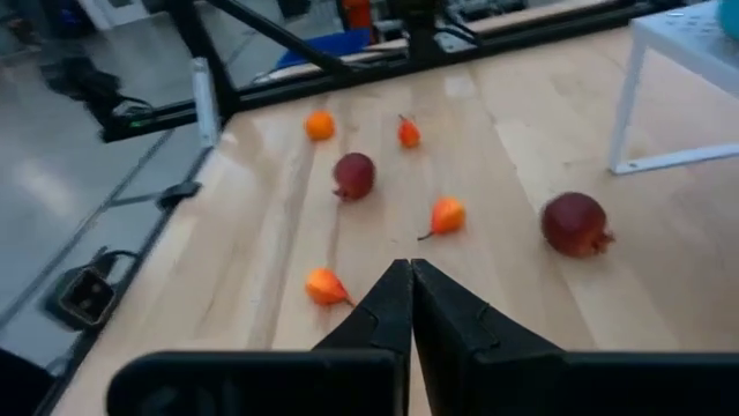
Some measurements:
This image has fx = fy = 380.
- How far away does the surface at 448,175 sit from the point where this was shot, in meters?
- 0.413 m
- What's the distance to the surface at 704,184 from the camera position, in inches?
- 12.7 in
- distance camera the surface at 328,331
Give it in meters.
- 0.301 m
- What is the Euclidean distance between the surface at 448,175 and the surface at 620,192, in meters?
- 0.161 m
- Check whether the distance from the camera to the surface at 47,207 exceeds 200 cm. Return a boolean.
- true
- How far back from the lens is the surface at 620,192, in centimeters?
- 33.7 cm
